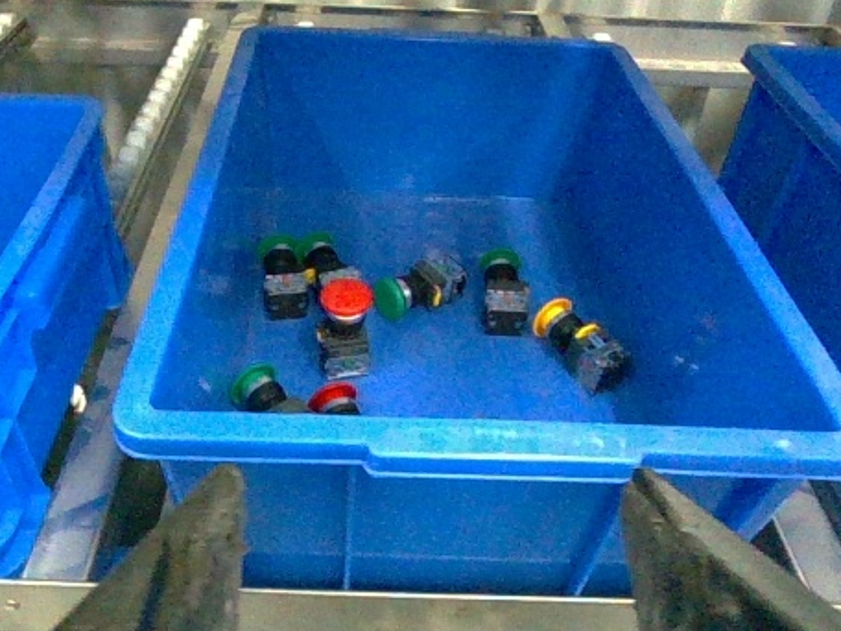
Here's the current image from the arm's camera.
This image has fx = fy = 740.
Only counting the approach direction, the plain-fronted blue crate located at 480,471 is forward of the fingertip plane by 0.171m.
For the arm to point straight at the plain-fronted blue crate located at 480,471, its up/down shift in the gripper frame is 0.148m down.
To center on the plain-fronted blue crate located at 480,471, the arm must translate right.
